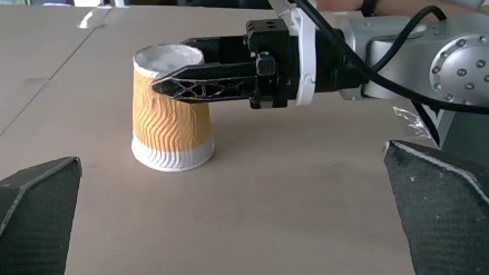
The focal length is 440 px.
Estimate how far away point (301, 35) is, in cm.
28.7
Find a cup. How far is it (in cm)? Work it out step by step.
Position in the image: (173, 141)
Opposite edges: (133, 107), (207, 107)
Apparent size = 207 - 133 = 74 px
True size ≈ 6.0 cm
Distance = focal length * true size / apparent size = 440 * 6.0 / 74 = 35.7 cm
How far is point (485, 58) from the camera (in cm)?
28.1
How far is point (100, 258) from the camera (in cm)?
29.1
